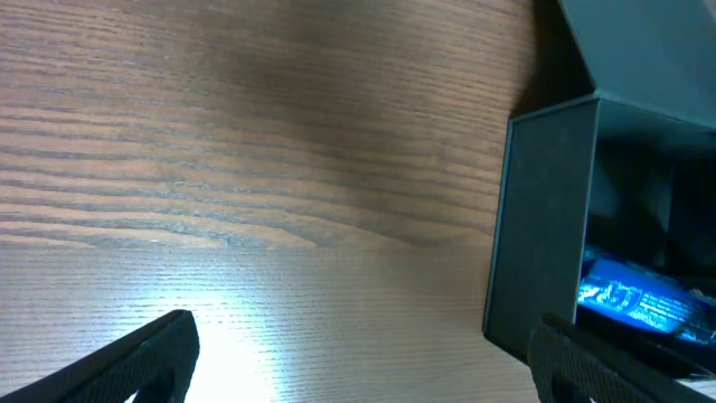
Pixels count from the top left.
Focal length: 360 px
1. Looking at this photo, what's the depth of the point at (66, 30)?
It's about 21.2 centimetres away.
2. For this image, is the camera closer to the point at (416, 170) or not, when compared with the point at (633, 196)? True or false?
true
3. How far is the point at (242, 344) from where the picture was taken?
That's 24.5 centimetres.
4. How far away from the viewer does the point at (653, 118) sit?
25.2 centimetres from the camera.
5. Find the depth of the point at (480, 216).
Estimated at 29.5 centimetres.
